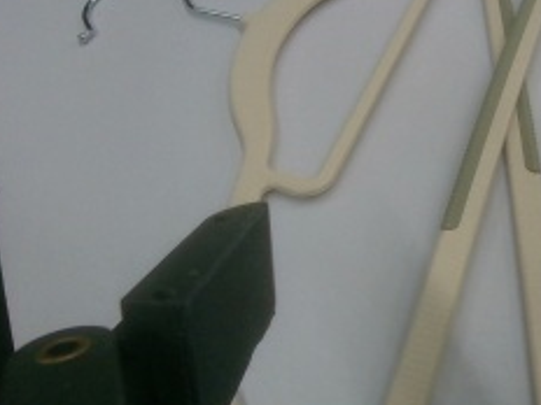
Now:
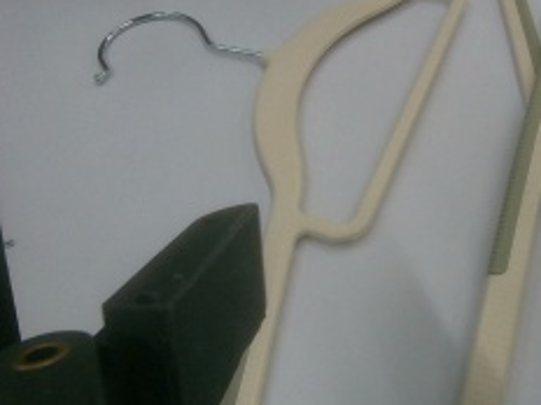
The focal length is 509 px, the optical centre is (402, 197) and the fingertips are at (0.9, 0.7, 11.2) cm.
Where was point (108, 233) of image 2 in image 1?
[87, 186]
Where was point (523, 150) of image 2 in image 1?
[485, 113]
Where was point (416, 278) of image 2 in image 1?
[373, 231]
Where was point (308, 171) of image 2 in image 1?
[279, 130]
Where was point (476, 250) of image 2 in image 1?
[433, 206]
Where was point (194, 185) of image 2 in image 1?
[170, 142]
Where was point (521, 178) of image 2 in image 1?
[480, 140]
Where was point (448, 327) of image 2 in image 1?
[400, 276]
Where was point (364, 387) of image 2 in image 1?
[318, 329]
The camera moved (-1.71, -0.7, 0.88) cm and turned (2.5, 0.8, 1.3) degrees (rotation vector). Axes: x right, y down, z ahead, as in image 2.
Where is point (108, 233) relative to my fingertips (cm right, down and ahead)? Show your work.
In image 1: (87, 186)
Lens distortion: small
Corrected for the turn = (87, 186) rotated by (-2.5, -0.8, -1.3) degrees = (77, 216)
Shift in x = 77 - 108 = -31 px
Pixels from centre = 77 - 402 = -325 px
Depth = (focal length * move right - pixels from centre * move ahead) / shift = (509 * (-1.71) - (-325) * 0.88) / (-31) = (-870.39 - (-286)) / (-31) = -584.39 / (-31) = 18.9 cm
Right of the camera ≈ -11.1 cm
Down from the camera ≈ 1.4 cm
From the fingertips = (right, down, depth) - fingertips = (-11.1, 1.4, 18.9) - (0.9, 0.7, 11.2) = (-12.0, 0.7, 7.7) cm
Between the fingers? no
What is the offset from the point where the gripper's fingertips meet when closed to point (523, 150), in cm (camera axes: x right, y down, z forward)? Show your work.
In image 1: (485, 113)
Lens distortion: small
Corrected for the turn = (485, 113) rotated by (-2.5, -0.8, -1.3) degrees = (476, 134)
Shift in x = 476 - 523 = -47 px
Pixels from centre = 476 - 402 = 74 px
Depth = (focal length * move right - pixels from centre * move ahead) / shift = (509 * (-1.71) - 74 * 0.88) / (-47) = (-870.39 - 65.12) / (-47) = -935.51 / (-47) = 19.9 cm
Right of the camera = (x - centre x) * depth / focal length = (523 - 402) * 19.9 / 509 = 4.7 cm
Down from the camera = (y - centre y) * depth / focal length = (150 - 197) * 19.9 / 509 = -1.8 cm
From the fingertips = (right, down, depth) - fingertips = (4.7, -1.8, 19.9) - (0.9, 0.7, 11.2) = (3.8, -2.5, 8.7) cm
Between the fingers? no
